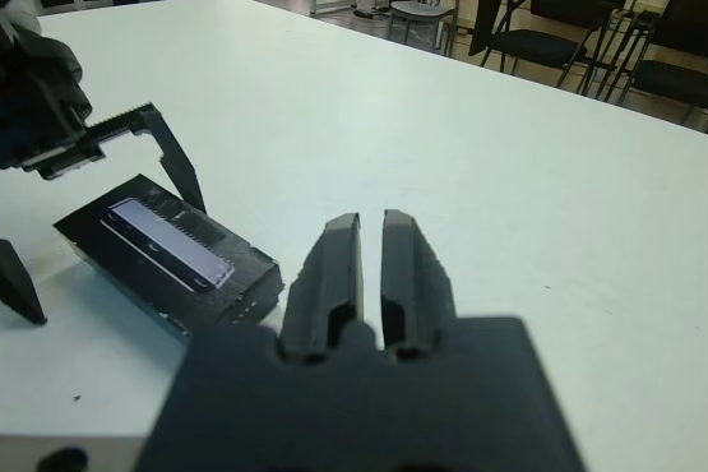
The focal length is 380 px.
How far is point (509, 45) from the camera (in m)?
2.035
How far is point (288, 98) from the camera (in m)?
0.457
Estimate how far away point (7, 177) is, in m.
0.283
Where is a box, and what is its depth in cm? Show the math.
Position in the image: (197, 277)
Opposite edges: (138, 304), (201, 212)
Size in pixels = √((201 - 138)² + (304 - 212)²) = 112 px
Physical size ≈ 5.7 cm
Depth = focal length · physical size / size in pixels = 380 · 5.7 / 112 = 19.3 cm
